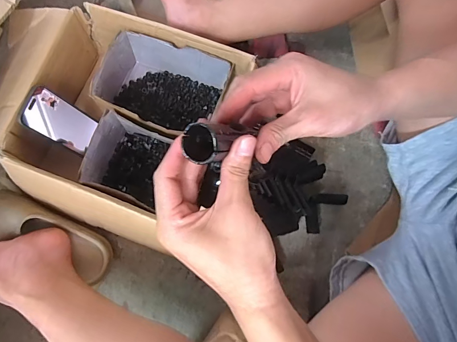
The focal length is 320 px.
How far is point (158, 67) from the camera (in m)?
0.52
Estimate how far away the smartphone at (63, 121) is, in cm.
53.2
